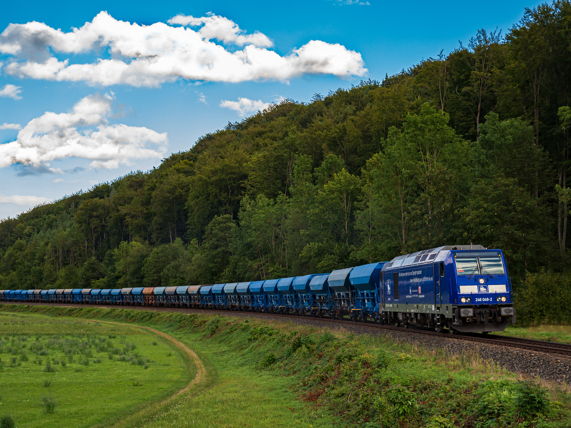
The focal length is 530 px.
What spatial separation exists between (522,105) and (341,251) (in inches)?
1194

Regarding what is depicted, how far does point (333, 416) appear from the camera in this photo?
16.3m

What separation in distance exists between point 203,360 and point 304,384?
14065mm

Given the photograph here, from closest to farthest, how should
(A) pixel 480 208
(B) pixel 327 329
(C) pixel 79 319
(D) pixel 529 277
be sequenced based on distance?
(B) pixel 327 329
(D) pixel 529 277
(A) pixel 480 208
(C) pixel 79 319

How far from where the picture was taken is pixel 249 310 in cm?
6600

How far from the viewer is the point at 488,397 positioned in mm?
11225

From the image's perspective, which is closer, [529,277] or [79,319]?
[529,277]

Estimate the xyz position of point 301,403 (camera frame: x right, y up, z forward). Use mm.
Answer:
(593, -6779, 18966)

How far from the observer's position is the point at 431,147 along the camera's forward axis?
60.6 meters

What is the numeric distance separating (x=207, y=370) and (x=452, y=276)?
14323 millimetres

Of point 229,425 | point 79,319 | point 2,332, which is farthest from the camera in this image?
point 79,319

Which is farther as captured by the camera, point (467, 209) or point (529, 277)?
point (467, 209)

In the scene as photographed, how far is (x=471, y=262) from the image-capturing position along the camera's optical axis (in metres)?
25.1

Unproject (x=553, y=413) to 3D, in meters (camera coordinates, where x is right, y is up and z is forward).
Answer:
(5.02, -3.74, 9.73)

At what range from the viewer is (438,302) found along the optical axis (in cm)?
2624

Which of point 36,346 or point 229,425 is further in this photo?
point 36,346

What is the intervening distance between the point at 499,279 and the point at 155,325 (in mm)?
48814

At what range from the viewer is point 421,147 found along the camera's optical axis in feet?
199

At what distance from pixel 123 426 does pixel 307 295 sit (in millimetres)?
34362

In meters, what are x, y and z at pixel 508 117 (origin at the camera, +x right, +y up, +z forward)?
(27.14, 11.69, 63.26)

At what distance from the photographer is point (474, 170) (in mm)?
55233

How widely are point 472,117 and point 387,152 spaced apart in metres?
18.6

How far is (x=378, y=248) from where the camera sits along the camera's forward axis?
63088 millimetres
